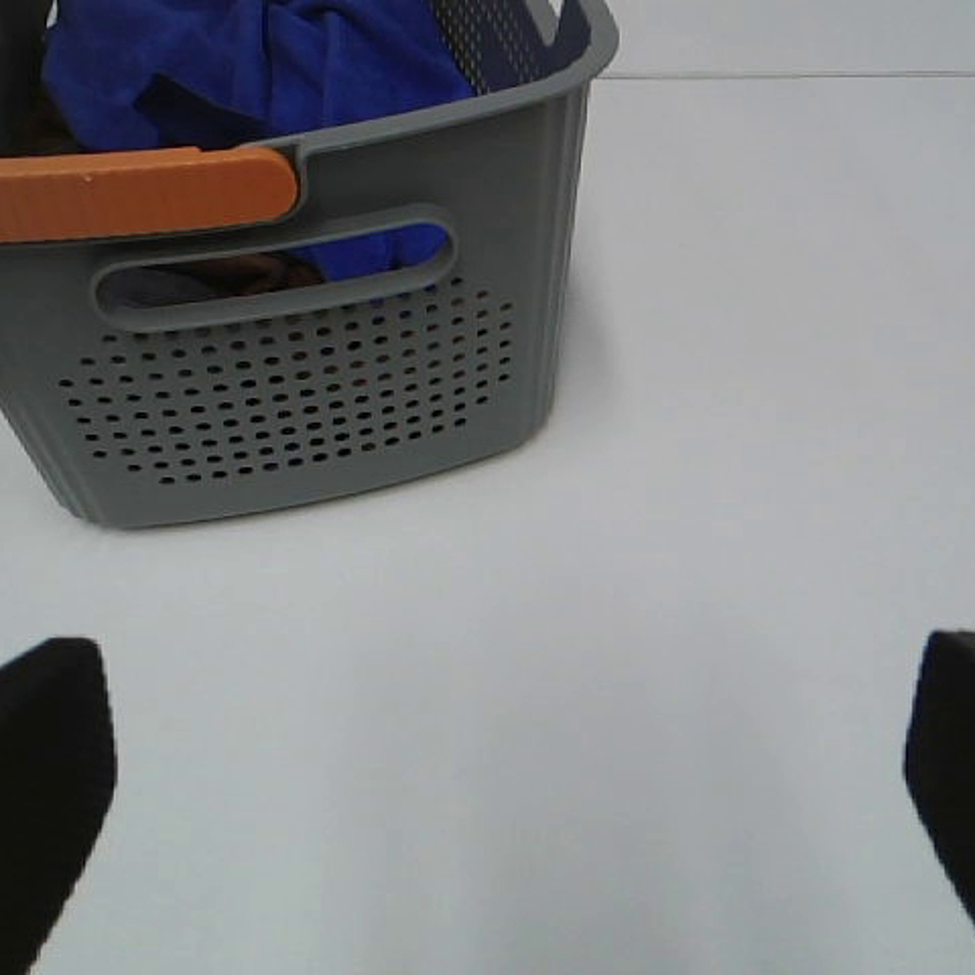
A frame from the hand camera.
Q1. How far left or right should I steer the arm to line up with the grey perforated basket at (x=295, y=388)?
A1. Left by 7.9 centimetres

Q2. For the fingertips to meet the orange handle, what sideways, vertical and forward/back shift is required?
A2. Left by 12.5 centimetres, up by 3.6 centimetres, forward by 19.8 centimetres

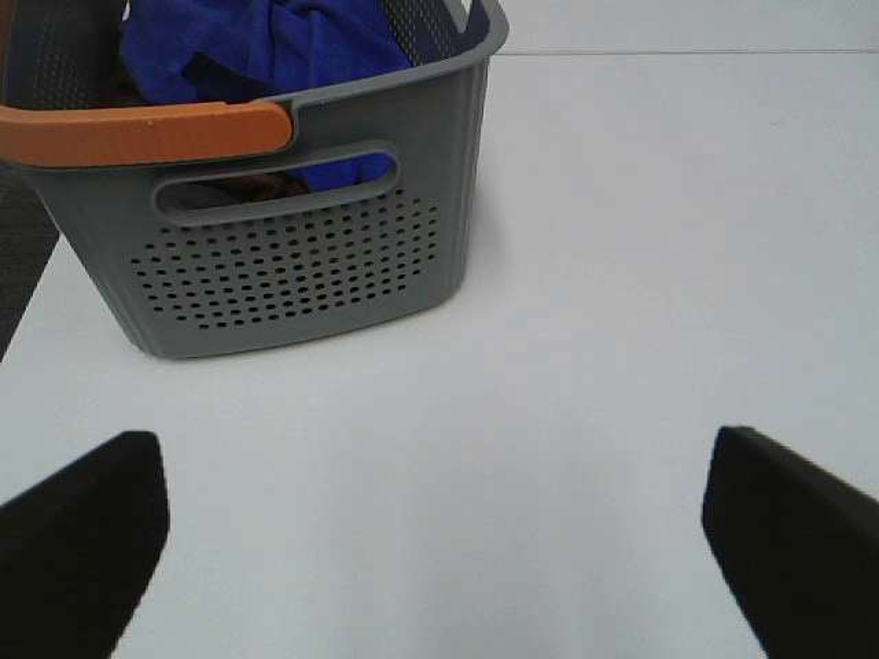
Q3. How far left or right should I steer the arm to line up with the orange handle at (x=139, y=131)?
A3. Left by 12.3 centimetres

